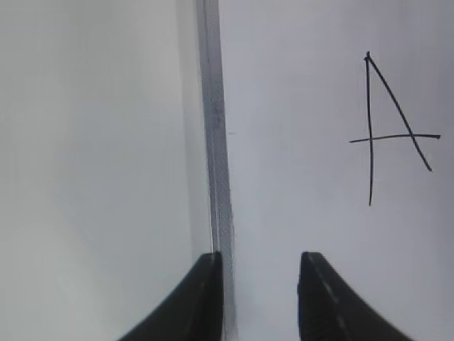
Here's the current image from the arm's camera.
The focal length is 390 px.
With respect to the gripper, is the grey strip at column 209, row 28 located on the left or on the right? Left.
in the cam frame, jaws up or down toward the grey strip at column 209, row 28 Up.
Determine if the end effector, advanced 0.5m along its pointing direction, would still be short of the grey strip at column 209, row 28. Yes or no? No.
